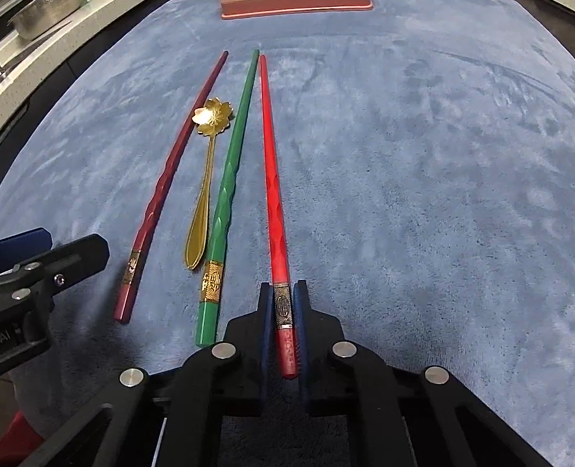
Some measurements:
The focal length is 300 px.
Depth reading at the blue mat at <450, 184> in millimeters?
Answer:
141
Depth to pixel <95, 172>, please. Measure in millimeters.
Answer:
190
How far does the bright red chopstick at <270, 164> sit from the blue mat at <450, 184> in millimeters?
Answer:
99
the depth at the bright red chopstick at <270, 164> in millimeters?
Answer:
160
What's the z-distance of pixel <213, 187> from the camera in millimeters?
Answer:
163
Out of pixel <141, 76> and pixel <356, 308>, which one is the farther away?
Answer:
pixel <141, 76>
